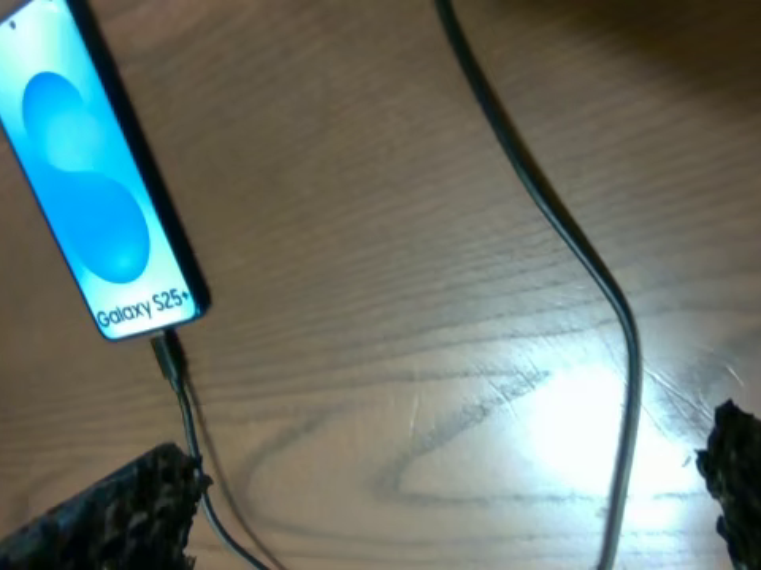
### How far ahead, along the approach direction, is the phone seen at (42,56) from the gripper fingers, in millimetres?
Looks like 174 mm.

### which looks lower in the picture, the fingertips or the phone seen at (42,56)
The fingertips are lower in the picture.

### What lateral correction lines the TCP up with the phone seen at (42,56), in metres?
0.173 m left, approximately.

